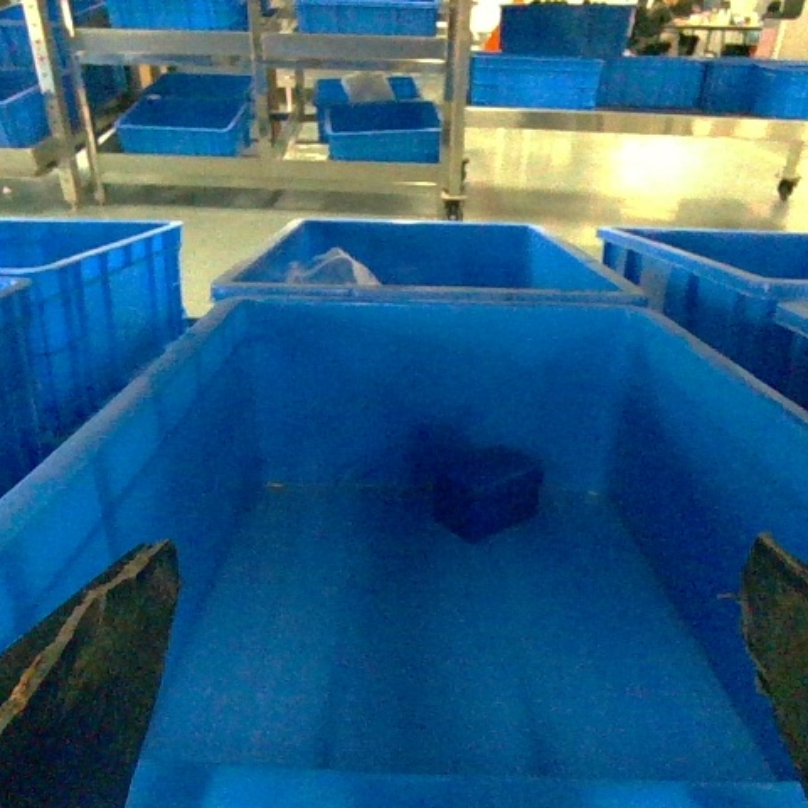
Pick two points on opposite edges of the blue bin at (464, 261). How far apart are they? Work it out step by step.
Actual size ~ 33.8 cm
Edge pixels: (251, 258), (597, 263)
Size in pixels = sqrt((597 - 251)**2 + (263 - 258)**2) = 346 px
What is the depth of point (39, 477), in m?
0.236
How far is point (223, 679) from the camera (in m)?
0.367
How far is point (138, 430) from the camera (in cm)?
30.5
